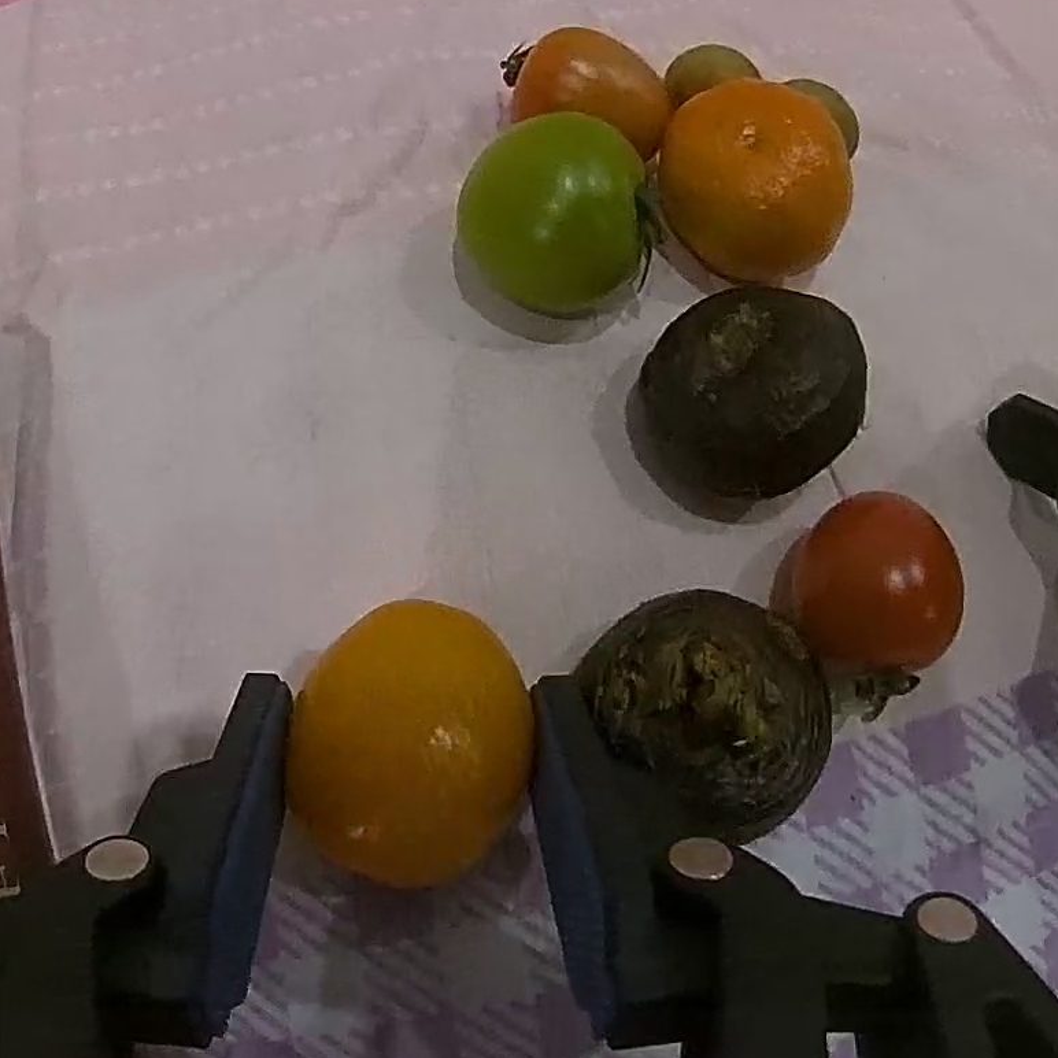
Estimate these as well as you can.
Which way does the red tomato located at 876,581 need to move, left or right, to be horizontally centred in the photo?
left
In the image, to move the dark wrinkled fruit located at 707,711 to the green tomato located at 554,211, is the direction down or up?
up
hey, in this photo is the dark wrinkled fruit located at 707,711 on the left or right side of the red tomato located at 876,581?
left
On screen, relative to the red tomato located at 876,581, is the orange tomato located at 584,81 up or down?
up
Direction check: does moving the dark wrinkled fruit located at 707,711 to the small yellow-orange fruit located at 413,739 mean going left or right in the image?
left
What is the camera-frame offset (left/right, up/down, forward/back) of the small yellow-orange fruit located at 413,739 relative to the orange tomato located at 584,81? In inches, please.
left: 1.3 inches, then down: 4.3 inches, then back: 1.9 inches
